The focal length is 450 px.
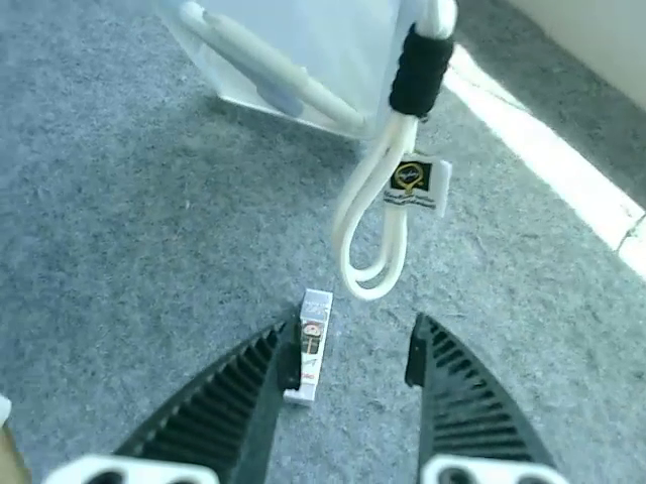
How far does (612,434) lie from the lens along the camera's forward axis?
9.80 inches

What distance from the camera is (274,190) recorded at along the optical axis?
0.993ft

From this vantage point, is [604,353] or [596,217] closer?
[604,353]

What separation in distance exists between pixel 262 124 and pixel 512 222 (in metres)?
0.190

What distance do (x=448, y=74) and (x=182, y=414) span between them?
372mm

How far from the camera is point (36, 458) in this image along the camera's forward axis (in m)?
0.207

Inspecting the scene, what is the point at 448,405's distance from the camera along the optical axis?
92 millimetres

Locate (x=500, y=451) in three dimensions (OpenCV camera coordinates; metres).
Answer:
(0.029, 0.036, 0.080)

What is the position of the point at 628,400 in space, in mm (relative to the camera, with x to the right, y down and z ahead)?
(168, 91, 260)

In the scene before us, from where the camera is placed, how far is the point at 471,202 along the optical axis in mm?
320

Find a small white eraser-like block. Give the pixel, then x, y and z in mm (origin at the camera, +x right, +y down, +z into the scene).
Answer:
(311,348), at (-12, 55, 236)

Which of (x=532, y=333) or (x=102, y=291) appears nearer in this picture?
(x=102, y=291)

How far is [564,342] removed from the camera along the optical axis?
274 millimetres

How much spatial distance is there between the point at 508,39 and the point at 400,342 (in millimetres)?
323

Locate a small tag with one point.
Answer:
[415,184]

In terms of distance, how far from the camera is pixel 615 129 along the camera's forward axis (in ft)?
1.250

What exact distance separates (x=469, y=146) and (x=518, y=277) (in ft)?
0.366

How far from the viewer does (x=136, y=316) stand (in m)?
0.247

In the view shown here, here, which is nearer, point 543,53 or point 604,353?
point 604,353
